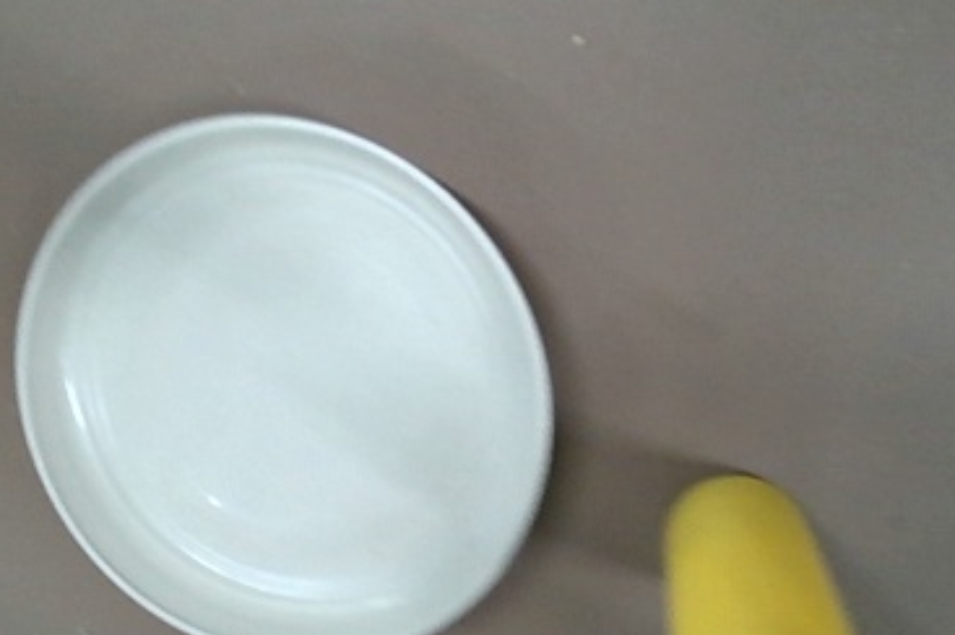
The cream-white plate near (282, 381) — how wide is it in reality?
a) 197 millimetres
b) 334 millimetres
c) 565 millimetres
a
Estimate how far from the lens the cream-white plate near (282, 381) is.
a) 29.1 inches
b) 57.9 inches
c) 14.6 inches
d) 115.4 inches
c
